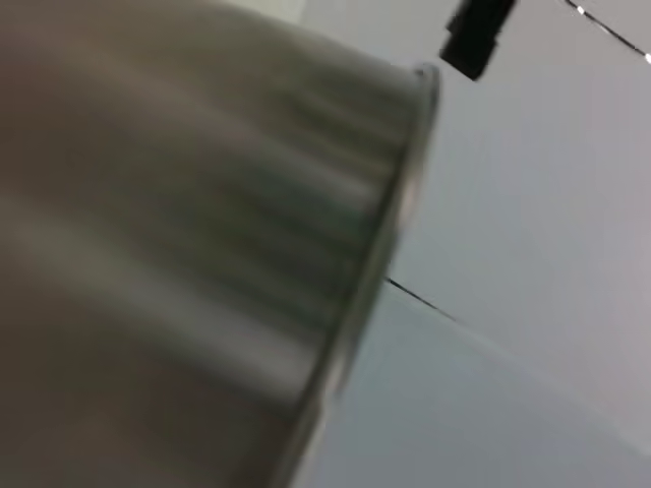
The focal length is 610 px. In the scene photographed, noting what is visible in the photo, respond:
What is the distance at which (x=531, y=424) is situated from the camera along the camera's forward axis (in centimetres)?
80.3

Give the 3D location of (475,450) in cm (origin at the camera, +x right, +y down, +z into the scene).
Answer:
(16.5, 23.7, 71.4)

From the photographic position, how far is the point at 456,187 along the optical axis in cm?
83.4

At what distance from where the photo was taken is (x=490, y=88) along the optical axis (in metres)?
0.767

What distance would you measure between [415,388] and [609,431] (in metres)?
0.313

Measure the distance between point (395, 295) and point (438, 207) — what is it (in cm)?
14.3

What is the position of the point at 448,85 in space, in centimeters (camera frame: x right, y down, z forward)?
(14.5, -20.1, 77.7)

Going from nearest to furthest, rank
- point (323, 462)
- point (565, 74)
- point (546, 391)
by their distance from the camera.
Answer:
point (323, 462)
point (565, 74)
point (546, 391)

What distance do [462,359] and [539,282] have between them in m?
0.153

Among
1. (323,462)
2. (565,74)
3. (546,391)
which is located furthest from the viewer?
(546,391)

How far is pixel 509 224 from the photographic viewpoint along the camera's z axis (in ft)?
2.757

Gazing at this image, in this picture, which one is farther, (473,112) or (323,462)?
(473,112)

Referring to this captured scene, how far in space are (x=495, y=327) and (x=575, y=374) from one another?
13.1 centimetres

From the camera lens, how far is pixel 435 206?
85.4 centimetres

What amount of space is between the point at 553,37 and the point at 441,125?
0.537 feet

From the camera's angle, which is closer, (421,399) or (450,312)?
(421,399)

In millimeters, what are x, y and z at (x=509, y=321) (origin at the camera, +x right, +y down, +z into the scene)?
(257, 111, 901)

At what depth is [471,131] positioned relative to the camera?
31.33 inches

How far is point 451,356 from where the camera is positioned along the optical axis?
0.844 m

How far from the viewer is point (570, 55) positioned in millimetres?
731

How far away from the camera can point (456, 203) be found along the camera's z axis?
0.845 m

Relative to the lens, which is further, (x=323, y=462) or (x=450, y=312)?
(x=450, y=312)

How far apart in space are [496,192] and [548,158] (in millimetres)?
78
